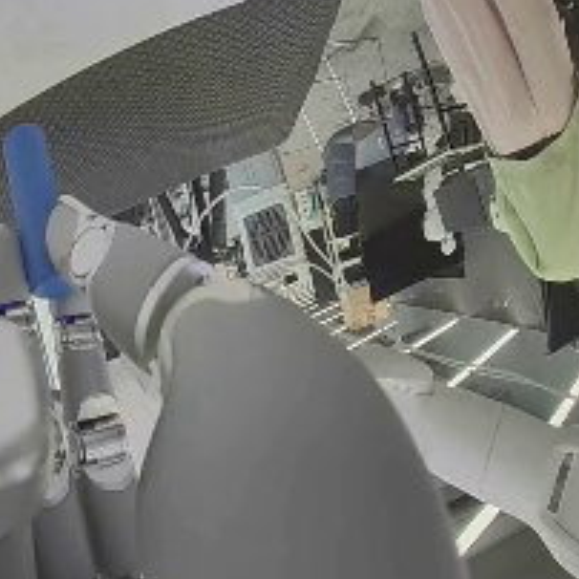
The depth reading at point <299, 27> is 31.2cm.
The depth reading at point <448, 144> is 217.0cm.
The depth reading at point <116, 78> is 26.1cm.
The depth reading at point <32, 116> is 24.0cm.
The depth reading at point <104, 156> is 37.9cm.
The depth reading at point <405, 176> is 222.6cm.
